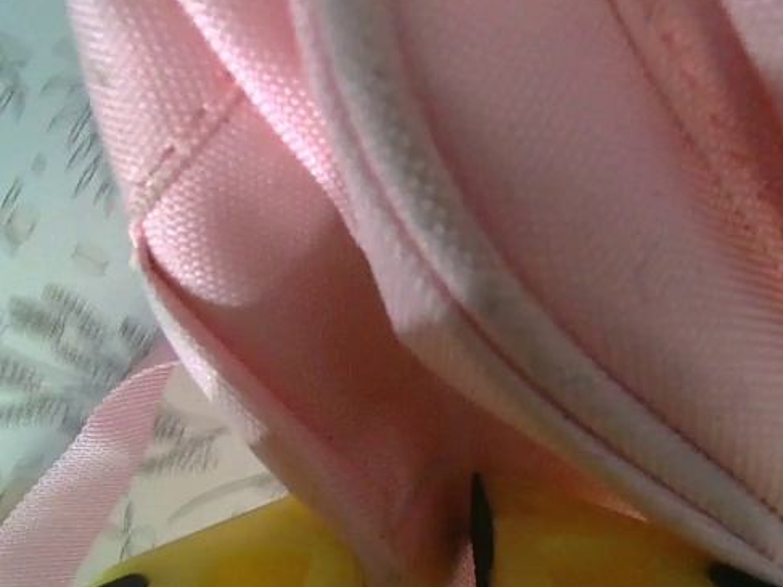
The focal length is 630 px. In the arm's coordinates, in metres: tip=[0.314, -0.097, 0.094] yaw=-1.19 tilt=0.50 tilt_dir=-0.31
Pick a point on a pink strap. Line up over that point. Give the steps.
Pink strap: at (50, 523)
Spot straight below the gripper: (429, 503)
Offset right in the image ≈ -0.068 m
Offset up in the image ≈ -0.028 m
Image right, in the arm's axes = (cos(yaw), sin(yaw)) = (cos(-1.19), sin(-1.19)) = (0.372, -0.928)
Image up, in the arm's axes = (-sin(yaw), cos(yaw)) = (0.928, 0.372)
Move = offset right × image right + offset up × image up = -0.068 × (0.372, -0.928) + (-0.028) × (0.928, 0.372) = (-0.051, 0.053) m
Goal = tip + move = (0.314, -0.097) + (-0.051, 0.053) = (0.263, -0.044) m
Length of the move = √((-0.051)² + 0.053²) = 0.074 m
Lined up already (within 0.02 m)? 0.074 ≥ 0.02, so no
